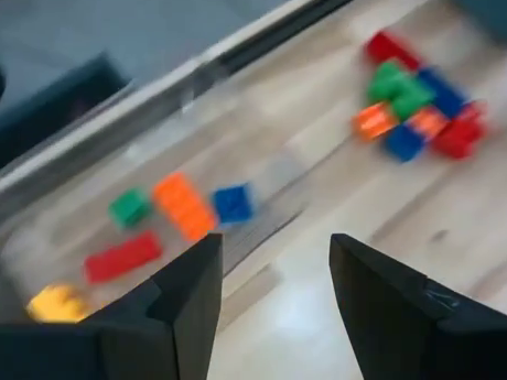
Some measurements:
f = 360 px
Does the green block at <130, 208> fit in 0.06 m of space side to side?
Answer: yes
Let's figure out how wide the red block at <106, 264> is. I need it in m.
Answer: Approximately 0.025 m.
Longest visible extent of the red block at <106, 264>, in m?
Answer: 0.065 m, roughly.
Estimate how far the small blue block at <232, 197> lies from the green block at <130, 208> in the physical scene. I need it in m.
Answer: Roughly 0.092 m in a straight line.
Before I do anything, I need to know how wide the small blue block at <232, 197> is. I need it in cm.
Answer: Around 3.3 cm, I'd say.
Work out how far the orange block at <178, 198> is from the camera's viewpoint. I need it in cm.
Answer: The depth is 33.1 cm.
